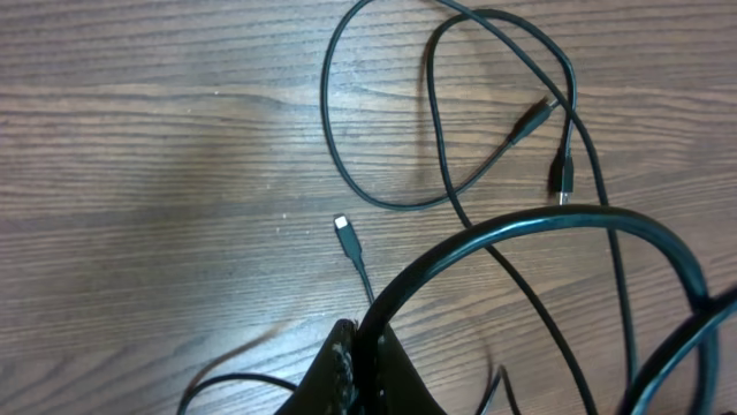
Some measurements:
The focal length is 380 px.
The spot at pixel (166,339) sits 25 centimetres from the camera.
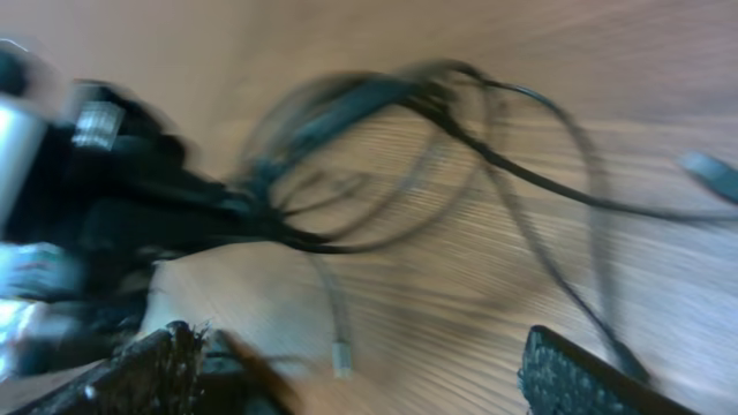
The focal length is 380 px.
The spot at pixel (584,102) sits 31 centimetres from the camera.
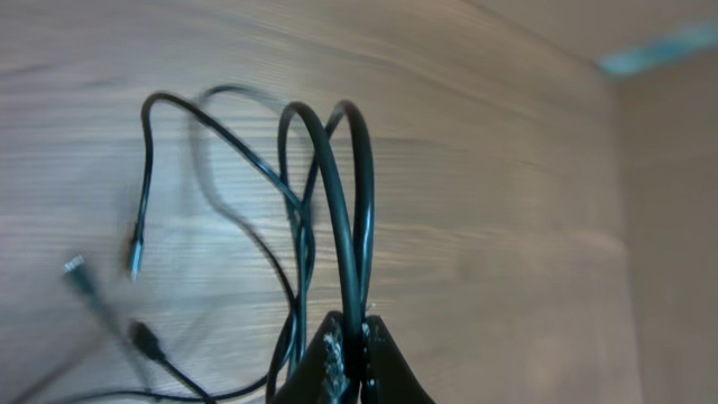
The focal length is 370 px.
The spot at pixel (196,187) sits 34 centimetres from the camera.
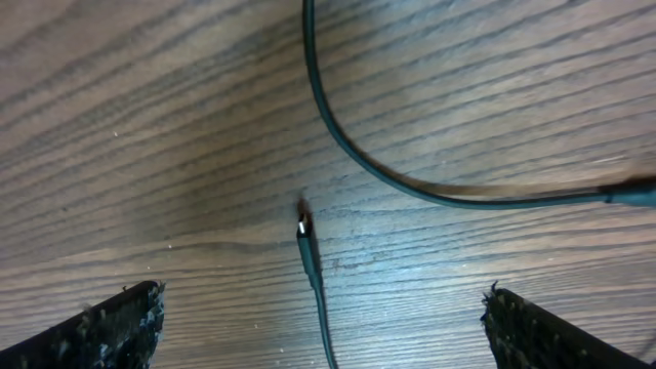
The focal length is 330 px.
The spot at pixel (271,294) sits 18 centimetres from the camera.
